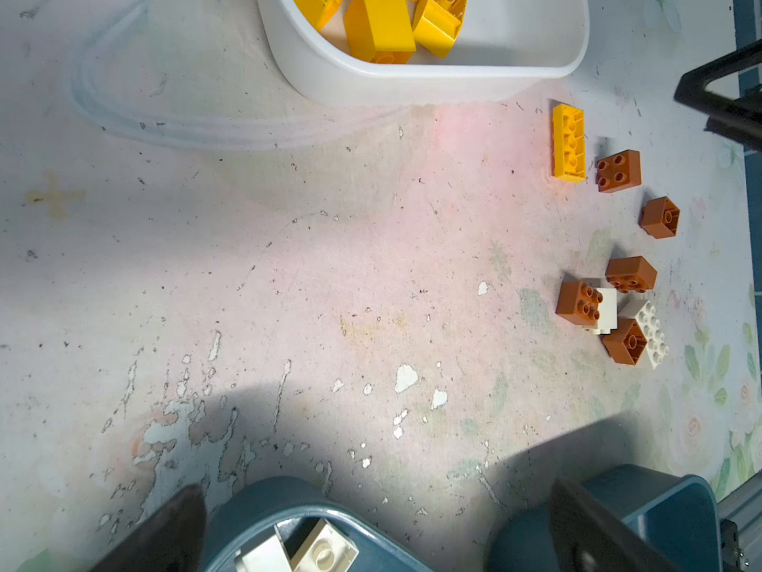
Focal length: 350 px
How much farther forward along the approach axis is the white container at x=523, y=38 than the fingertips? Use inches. 12.0
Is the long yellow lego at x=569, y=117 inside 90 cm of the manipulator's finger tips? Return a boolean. true
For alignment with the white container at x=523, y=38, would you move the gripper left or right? right
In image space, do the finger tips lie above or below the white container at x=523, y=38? below
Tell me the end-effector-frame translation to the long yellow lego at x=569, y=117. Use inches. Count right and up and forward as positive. 7.6, 3.1, 12.4
